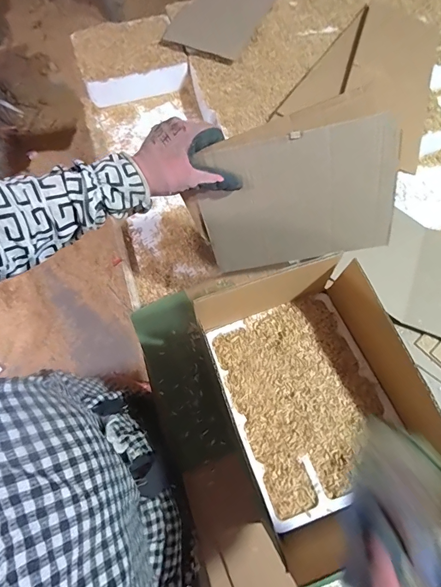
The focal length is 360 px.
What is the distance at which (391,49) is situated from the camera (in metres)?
0.871

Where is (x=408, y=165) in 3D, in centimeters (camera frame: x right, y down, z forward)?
(37.8, -25.7, 73.6)

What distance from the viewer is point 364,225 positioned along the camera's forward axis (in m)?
0.489

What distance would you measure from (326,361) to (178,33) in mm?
960

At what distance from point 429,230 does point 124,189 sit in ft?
2.207

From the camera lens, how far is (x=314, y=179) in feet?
1.476

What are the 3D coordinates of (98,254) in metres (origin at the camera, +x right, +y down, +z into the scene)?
(-0.536, -0.172, 1.599)

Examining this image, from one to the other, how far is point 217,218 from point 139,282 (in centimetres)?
28.0

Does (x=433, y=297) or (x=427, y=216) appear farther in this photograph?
(x=427, y=216)

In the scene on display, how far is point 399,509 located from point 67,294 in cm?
154.8

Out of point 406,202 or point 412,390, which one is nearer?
point 412,390

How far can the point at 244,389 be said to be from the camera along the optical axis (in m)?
0.454

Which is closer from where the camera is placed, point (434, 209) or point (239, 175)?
point (239, 175)

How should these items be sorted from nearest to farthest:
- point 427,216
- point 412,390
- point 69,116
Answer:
1. point 412,390
2. point 427,216
3. point 69,116

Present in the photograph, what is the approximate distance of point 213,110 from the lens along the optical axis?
78.5 cm

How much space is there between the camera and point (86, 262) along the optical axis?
1610 mm

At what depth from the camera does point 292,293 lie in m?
0.483

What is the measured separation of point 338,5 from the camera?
0.954 meters

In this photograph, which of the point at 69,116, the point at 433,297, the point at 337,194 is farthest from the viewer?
the point at 69,116

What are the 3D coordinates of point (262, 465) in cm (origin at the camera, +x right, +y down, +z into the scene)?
(4.8, 19.5, 41.6)

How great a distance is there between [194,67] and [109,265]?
94.8 cm

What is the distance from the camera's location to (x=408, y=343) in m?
0.677

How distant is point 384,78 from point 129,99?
1.927 feet
